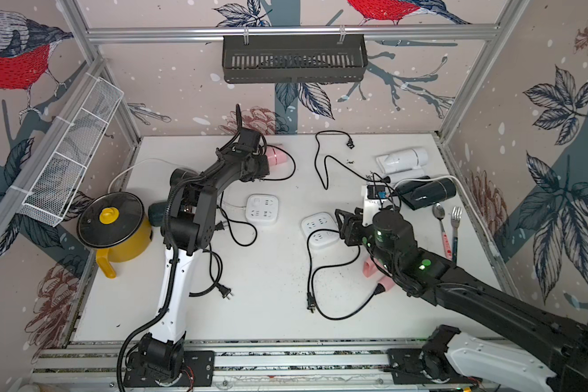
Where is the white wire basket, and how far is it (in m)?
(48, 199), 0.732 m
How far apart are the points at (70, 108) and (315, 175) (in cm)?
74.7
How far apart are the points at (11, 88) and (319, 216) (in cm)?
82.9
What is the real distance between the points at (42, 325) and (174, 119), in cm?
73.0
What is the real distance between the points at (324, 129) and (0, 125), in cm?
95.5
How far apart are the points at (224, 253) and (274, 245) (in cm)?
14.8
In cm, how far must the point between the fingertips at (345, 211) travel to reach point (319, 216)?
16.9
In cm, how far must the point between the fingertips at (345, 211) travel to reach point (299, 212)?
20.9
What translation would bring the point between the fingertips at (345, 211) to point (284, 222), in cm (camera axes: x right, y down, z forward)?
-14.6, 6.2, 17.8
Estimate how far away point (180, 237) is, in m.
0.632
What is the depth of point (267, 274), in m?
0.892
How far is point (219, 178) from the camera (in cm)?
70.6
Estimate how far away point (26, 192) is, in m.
0.660
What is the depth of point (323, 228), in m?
0.947
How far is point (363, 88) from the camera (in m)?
1.135
